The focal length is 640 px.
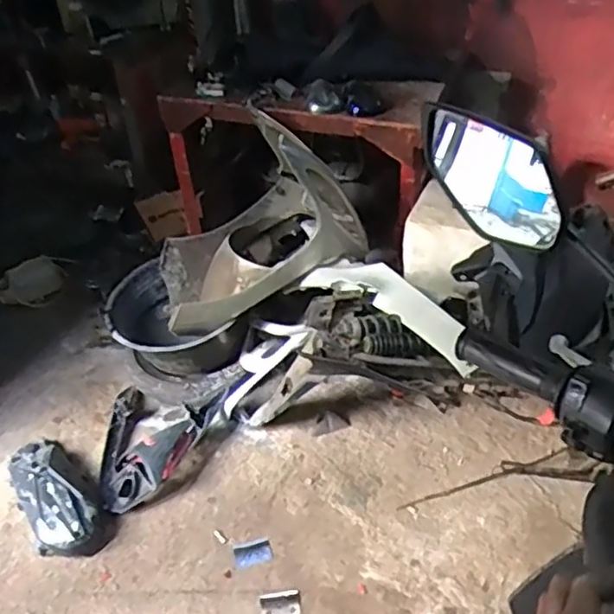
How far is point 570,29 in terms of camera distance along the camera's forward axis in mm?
1913

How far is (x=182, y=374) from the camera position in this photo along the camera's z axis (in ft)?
6.022

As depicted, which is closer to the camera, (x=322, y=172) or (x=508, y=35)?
(x=322, y=172)

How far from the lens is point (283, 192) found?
2.001m

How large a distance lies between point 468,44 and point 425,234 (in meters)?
0.773

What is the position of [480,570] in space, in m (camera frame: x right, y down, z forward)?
(0.393, 0.597, 1.455)

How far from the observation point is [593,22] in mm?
1880

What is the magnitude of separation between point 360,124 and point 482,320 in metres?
0.665

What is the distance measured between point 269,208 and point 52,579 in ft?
3.825

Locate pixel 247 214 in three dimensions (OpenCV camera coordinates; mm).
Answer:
(-181, -281, 1960)

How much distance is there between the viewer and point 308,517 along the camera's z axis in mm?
1581

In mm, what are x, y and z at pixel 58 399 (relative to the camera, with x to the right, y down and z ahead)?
(-758, 283, 1956)

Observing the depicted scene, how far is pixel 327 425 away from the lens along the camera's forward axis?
1808 millimetres

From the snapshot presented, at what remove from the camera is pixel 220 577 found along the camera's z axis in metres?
1.479

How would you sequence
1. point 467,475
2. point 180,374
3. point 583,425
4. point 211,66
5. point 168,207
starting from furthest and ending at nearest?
1. point 168,207
2. point 211,66
3. point 180,374
4. point 467,475
5. point 583,425

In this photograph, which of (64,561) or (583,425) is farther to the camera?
(64,561)

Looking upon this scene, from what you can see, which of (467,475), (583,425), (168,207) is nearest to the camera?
(583,425)

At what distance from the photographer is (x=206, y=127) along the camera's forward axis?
2.140 m

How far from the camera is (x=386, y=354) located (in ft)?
4.693

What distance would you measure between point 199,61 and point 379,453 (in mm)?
1309

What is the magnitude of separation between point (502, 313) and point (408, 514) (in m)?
0.552

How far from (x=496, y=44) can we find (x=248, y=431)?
1.428 meters

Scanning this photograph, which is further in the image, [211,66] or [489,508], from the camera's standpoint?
[211,66]
